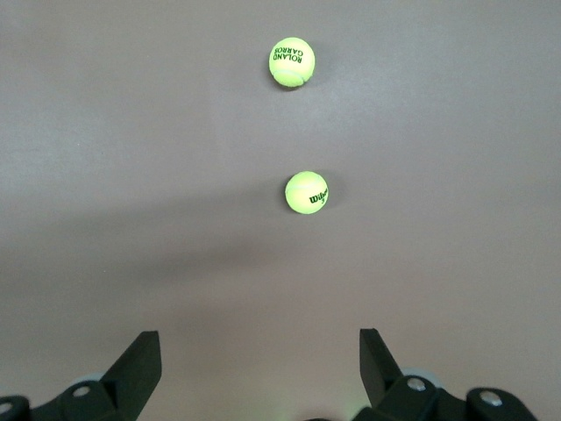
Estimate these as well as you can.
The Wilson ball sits 14 inches from the gripper's fingertips.
